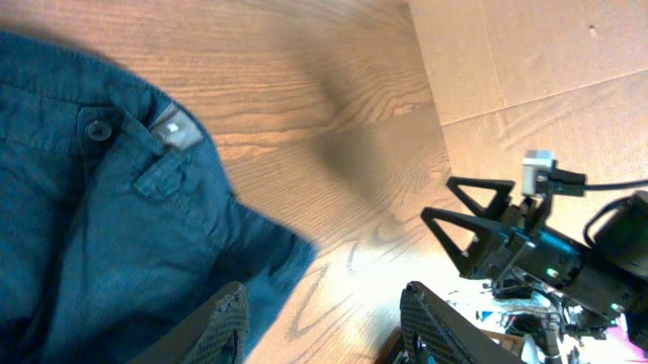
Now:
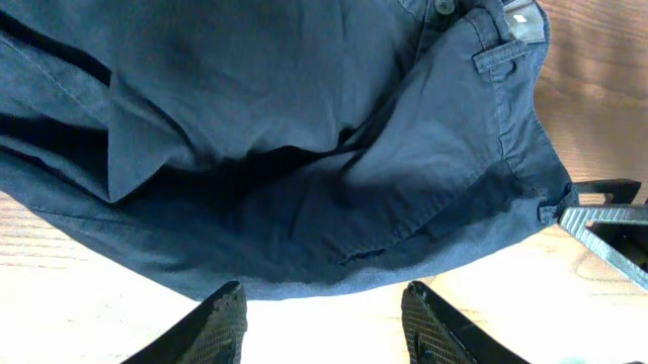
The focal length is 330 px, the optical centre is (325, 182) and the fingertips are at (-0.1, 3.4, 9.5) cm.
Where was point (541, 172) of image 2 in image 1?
[263, 240]
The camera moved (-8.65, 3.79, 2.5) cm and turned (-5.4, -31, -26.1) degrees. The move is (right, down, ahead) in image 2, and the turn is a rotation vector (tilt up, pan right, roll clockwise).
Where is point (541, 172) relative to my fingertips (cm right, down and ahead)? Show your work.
In image 1: (263, 240)
Lens distortion: small
Without the rotation = (263, 240) rotated by (5.4, 31, 26.1) degrees = (428, 218)
Disparity in x = 428 - 541 = -113 px
Pixels from centre = 428 - 325 = 103 px
Depth = (focal length * move right - pixels from centre * move ahead) / disparity = (330 * (-8.65) - 103 * 2.5) / (-113) = (-2854.5 - 257.5) / (-113) = -3112 / (-113) = 27.5 cm
Right of the camera: about 18.2 cm
Down from the camera: about -0.9 cm
From the fingertips = (right, down, depth) - fingertips = (18.2, -0.9, 27.5) - (-0.1, 3.4, 9.5) = (18.3, -4.3, 18.0) cm
Would the fingertips close on that exact spot? no
